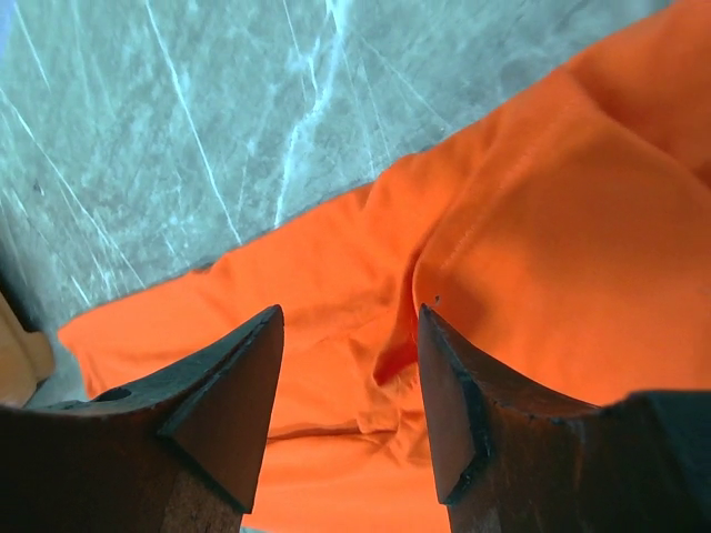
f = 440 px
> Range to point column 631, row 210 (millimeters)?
138 mm.
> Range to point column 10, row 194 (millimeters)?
442 mm.
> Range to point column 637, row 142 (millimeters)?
128 mm.
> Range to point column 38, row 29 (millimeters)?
316 mm.
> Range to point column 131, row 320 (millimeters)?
379 mm.
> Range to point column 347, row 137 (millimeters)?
206 mm.
